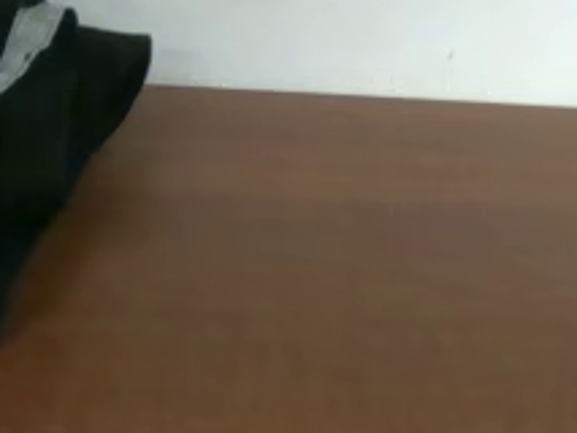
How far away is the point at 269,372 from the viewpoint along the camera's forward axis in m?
0.370

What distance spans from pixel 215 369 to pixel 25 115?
152 millimetres

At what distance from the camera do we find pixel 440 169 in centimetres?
53.8

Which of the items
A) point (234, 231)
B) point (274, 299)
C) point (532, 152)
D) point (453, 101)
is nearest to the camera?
point (274, 299)

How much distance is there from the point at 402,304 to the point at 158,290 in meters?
0.115

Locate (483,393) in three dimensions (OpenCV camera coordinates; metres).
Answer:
(0.082, 0.074, 0.366)

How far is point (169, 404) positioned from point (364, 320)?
0.331 ft

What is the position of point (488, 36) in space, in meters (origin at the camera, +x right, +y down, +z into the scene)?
(0.139, -0.125, 0.605)

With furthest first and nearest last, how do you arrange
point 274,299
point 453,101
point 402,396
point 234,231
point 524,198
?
point 453,101, point 524,198, point 234,231, point 274,299, point 402,396

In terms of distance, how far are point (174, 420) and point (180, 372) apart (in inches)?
1.13

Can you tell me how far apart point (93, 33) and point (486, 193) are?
0.842 feet

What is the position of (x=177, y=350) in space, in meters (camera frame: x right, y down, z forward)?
(-0.047, 0.057, 0.379)

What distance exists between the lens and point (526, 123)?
0.602m

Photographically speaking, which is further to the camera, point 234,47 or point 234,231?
point 234,47

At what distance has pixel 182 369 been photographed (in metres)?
0.369

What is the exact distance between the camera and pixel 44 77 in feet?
1.472

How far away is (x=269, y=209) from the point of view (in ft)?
1.588

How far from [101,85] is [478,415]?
0.280 m

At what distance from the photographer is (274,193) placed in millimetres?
499

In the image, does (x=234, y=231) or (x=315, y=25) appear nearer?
(x=234, y=231)

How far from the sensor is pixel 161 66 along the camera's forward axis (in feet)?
2.011

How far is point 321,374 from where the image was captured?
370 mm

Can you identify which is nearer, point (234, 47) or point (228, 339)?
point (228, 339)
